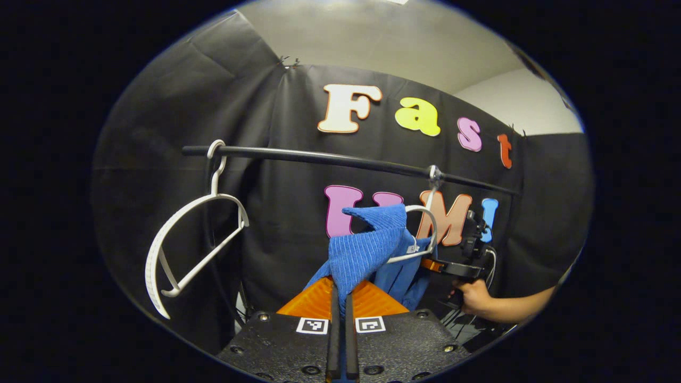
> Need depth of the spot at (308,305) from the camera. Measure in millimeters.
83 mm
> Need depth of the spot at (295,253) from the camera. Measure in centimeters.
61.8 cm
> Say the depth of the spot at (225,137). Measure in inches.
17.6 in
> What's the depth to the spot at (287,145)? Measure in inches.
25.7 in
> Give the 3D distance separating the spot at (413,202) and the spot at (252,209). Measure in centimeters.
65.2 cm
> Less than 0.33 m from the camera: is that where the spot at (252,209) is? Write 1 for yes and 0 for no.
0
